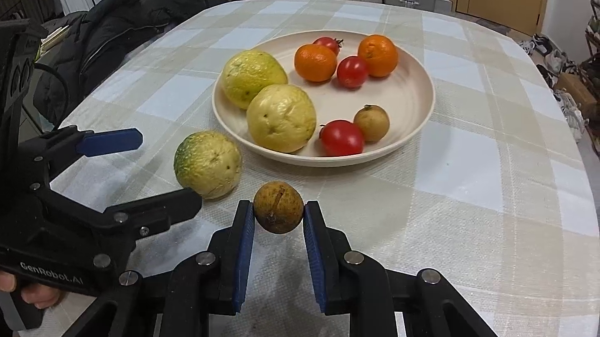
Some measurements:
Tell me the distance from the viewpoint to the cream plate. A rough figure will do.
~215 millimeters.

Tell me the distance from the viewpoint to the black jacket @ (x=120, y=23). A rough figure will do.
~624 millimeters.

Tell me the distance from the viewpoint to the small brown round fruit @ (x=278, y=204). A rough figure will do.
~115 millimeters.

width of the small brown round fruit @ (x=278, y=204)? A rough figure will do.
~25 millimeters.

How far off is the small brown round fruit @ (x=278, y=204) from the black jacket @ (x=120, y=23)? A rough figure will do.
~824 millimeters.

